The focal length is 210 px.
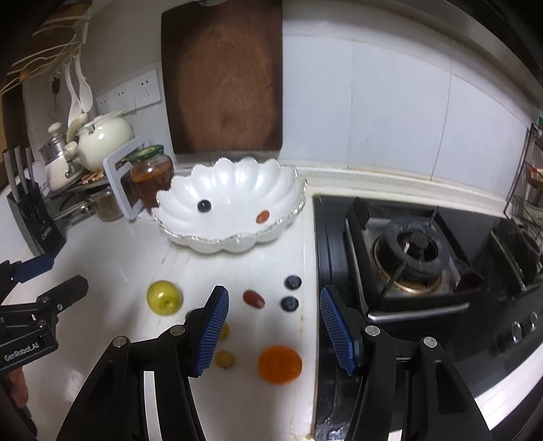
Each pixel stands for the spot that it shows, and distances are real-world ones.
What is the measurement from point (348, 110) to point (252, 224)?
315 mm

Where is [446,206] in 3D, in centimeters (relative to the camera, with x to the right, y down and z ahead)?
(46.6, -7.3, 42.3)

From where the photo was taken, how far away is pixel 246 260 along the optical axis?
32.0cm

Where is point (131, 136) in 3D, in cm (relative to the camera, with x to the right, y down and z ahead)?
(-35.7, -24.3, 39.2)

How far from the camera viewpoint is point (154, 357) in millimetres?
56

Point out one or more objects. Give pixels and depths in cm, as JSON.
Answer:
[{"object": "orange", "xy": [279, 364], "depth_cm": 17.1}, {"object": "red grape", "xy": [253, 298], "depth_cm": 25.3}]

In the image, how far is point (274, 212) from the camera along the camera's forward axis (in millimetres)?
394

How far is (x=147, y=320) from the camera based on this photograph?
0.771 feet

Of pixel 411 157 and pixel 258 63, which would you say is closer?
pixel 258 63

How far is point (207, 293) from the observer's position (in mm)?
274

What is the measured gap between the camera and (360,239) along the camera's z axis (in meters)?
0.277

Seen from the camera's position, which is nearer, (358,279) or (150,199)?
(358,279)

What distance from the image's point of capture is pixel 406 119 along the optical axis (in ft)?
1.158

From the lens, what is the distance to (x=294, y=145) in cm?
44.3

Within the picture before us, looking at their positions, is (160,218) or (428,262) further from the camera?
(160,218)

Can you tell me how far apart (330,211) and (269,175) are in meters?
0.155

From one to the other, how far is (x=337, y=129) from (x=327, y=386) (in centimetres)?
46.0

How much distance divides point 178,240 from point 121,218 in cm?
28.8
